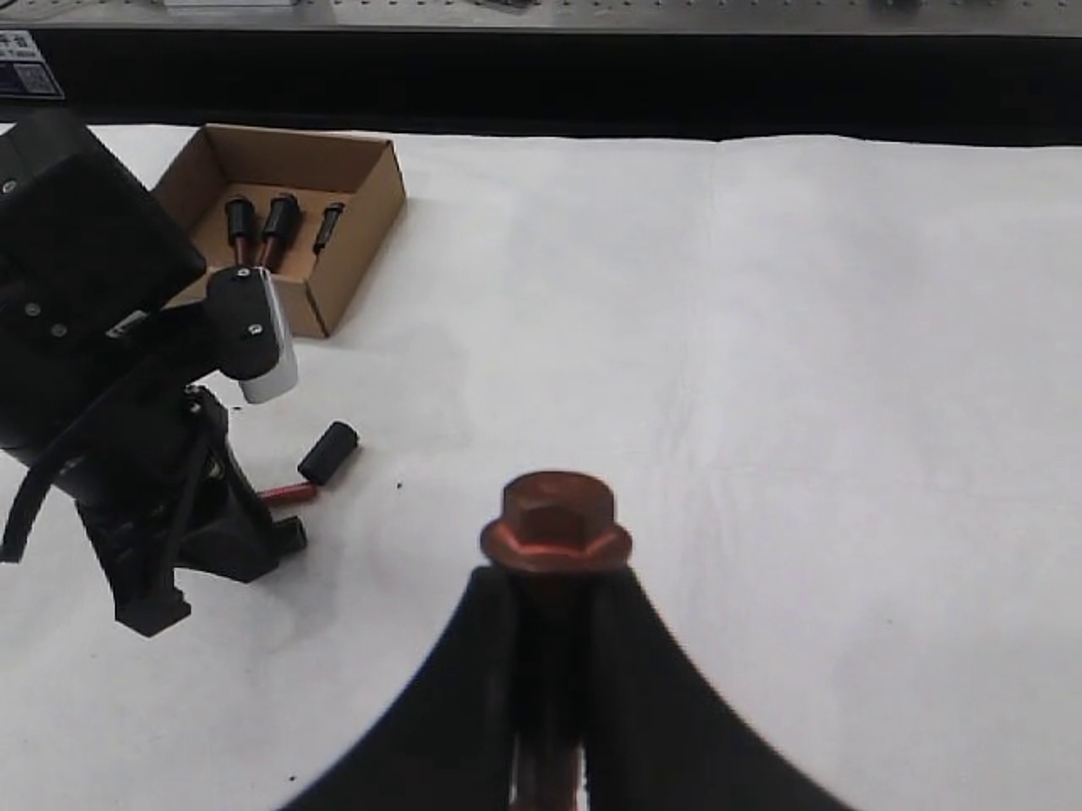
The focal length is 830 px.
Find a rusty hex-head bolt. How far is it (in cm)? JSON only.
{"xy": [558, 527], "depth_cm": 10.2}
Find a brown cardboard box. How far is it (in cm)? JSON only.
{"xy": [227, 161], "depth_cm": 62.0}
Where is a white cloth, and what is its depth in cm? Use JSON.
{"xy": [802, 342], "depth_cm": 49.9}
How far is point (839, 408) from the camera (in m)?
0.468
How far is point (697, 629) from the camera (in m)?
0.396
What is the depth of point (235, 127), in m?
0.601
